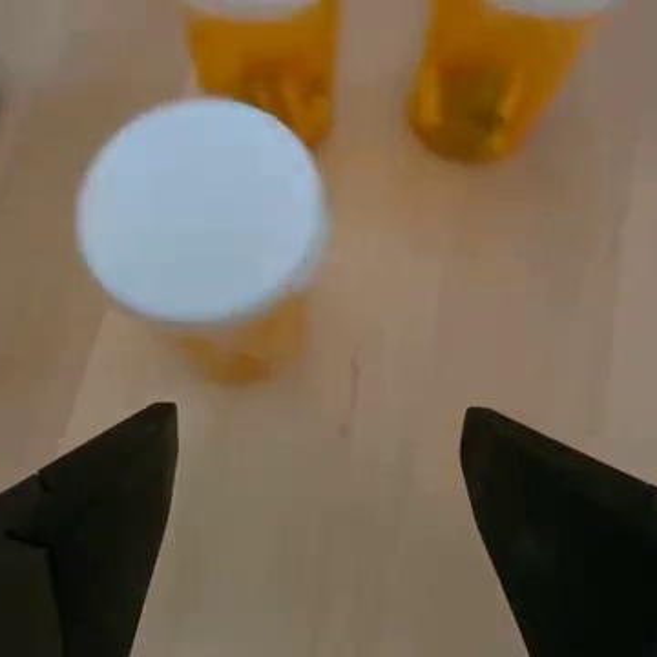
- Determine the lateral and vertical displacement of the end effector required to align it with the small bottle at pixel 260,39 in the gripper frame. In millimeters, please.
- Left 12 mm, up 73 mm
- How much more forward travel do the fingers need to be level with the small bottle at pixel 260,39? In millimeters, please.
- 50 mm
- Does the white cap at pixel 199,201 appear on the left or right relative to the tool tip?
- Left
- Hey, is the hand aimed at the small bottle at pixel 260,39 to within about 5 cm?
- Nope
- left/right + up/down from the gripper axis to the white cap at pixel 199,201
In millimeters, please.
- Left 23 mm, up 41 mm
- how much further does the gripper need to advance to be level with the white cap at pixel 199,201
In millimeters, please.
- 15 mm
